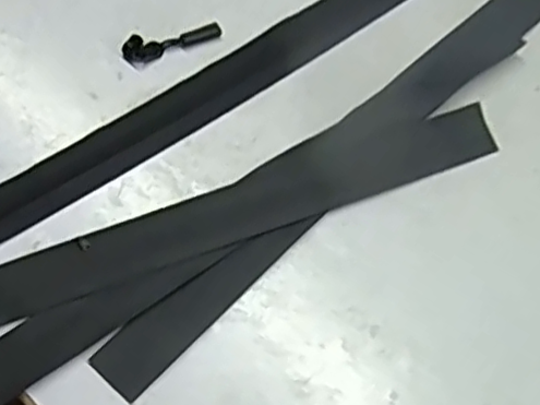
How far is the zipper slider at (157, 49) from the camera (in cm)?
41.8
